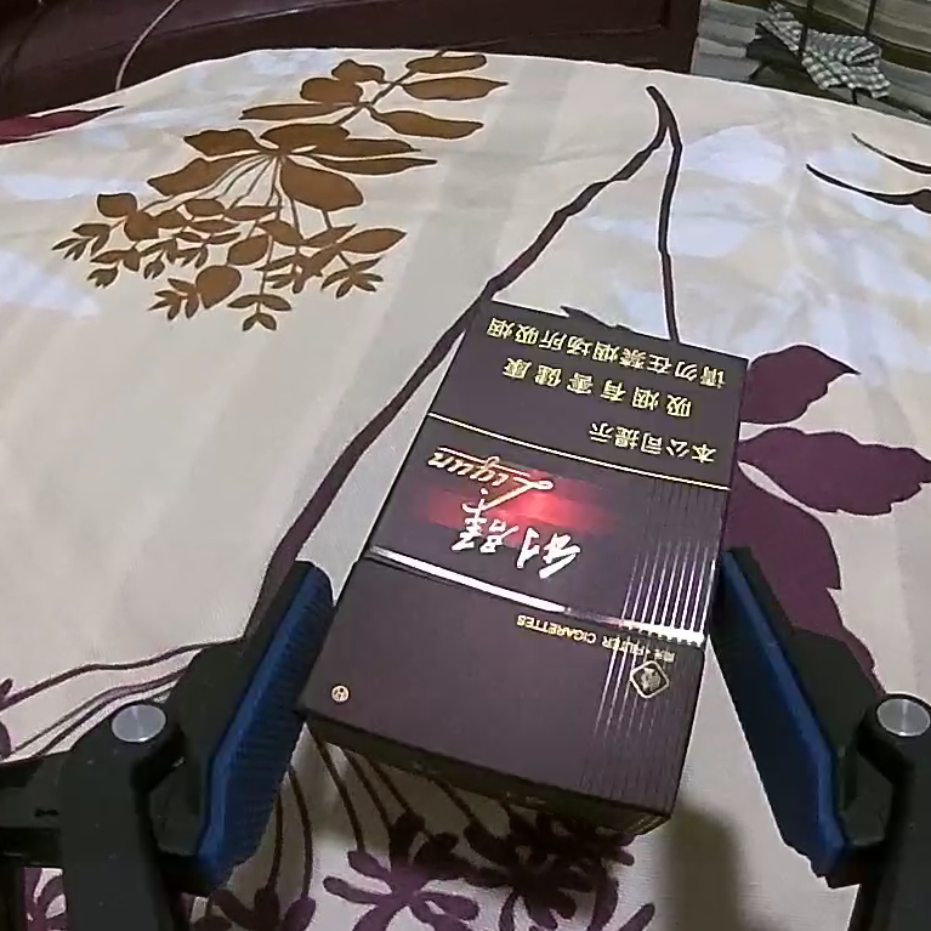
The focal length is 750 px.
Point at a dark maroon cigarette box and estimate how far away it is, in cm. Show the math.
Pixel: (523, 609)
Opposite edges: (381, 515), (710, 602)
Size in pixels = sqrt((710 - 381)^2 + (602 - 515)^2) = 340 px
Real size ≈ 5.3 cm
Distance from the camera = focal length * real size / size in pixels = 750 * 5.3 / 340 = 11.7 cm
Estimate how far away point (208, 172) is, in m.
0.287
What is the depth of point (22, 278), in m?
0.232
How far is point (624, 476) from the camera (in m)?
0.123
